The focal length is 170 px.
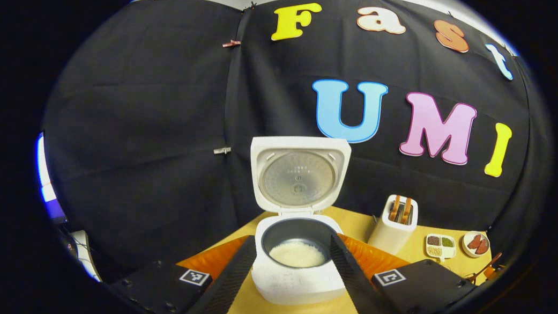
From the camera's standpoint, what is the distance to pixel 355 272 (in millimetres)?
74

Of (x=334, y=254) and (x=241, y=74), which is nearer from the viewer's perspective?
(x=334, y=254)

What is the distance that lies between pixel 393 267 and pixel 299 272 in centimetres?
24.5

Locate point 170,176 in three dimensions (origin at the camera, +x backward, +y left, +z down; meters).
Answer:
(-0.723, 0.539, 0.104)

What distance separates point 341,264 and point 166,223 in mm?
930

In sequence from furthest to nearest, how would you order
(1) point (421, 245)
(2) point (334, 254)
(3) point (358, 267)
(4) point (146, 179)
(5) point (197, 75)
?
1. (5) point (197, 75)
2. (4) point (146, 179)
3. (1) point (421, 245)
4. (2) point (334, 254)
5. (3) point (358, 267)

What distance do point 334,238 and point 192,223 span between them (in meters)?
0.971

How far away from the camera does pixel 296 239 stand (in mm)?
485

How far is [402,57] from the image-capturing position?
45.3 cm

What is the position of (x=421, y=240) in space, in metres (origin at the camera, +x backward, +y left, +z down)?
(-0.420, -0.556, 0.379)

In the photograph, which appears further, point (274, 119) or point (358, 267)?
point (274, 119)

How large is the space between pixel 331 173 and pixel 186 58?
0.896 meters

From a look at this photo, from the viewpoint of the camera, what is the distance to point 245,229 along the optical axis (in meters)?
0.597

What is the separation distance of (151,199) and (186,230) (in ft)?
1.031

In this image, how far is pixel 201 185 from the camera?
2.889 ft

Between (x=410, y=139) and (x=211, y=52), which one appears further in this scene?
(x=211, y=52)

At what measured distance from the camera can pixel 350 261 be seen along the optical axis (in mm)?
90

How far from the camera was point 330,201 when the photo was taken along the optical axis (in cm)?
46.7

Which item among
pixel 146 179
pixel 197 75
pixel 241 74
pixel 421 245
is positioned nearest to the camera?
pixel 421 245

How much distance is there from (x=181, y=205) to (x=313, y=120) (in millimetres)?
837

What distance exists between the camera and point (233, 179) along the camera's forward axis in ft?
3.384

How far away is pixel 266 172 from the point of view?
1.370 feet

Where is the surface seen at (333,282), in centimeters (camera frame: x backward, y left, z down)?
(-20.9, -8.8, 24.7)
